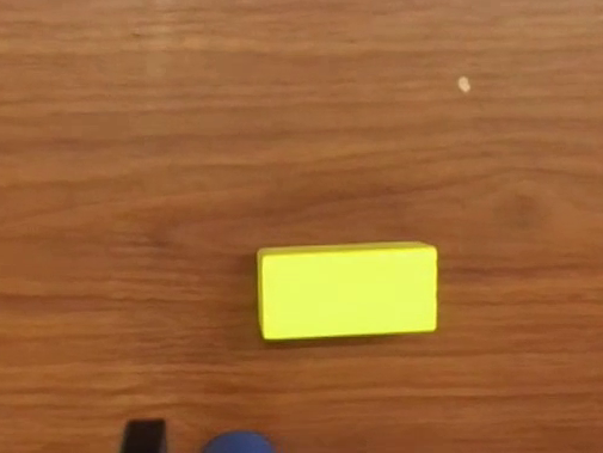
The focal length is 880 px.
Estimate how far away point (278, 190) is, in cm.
32.9
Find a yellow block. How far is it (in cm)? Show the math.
Pixel: (333, 288)
Edges: (259, 294), (436, 286)
Apparent size = √((436 - 259)² + (294 - 286)²) = 177 px
Actual size ≈ 6.1 cm
Distance from the camera = focal length × actual size / apparent size = 880 × 6.1 / 177 = 30.3 cm
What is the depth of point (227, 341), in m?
0.34
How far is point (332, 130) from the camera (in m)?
0.33
